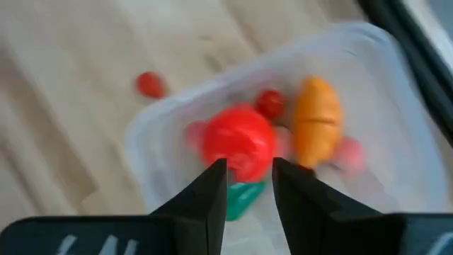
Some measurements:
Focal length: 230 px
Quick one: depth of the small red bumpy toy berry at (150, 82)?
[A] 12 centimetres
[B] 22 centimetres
[B]

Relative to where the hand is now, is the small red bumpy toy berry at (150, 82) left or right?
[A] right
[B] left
[B]

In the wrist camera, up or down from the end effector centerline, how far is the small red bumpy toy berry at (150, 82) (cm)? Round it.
up 2 centimetres

